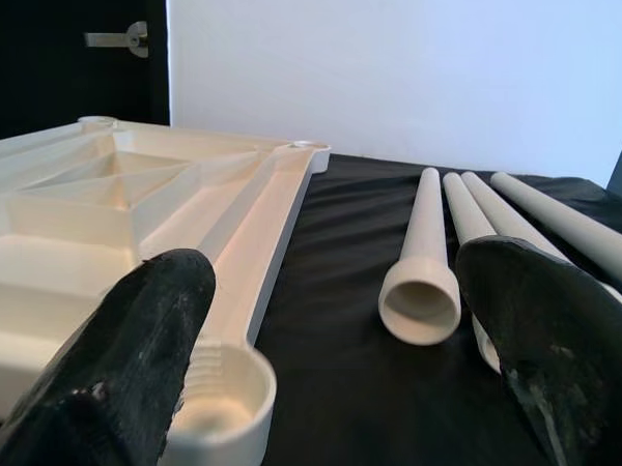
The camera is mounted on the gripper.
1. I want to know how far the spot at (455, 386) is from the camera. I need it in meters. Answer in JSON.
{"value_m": 0.217}
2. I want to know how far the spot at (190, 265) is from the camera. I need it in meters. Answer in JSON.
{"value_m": 0.086}
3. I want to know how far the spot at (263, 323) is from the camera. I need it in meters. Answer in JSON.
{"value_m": 0.251}
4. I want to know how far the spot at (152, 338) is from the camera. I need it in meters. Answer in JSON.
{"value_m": 0.069}
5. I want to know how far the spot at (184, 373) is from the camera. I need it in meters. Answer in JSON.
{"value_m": 0.084}
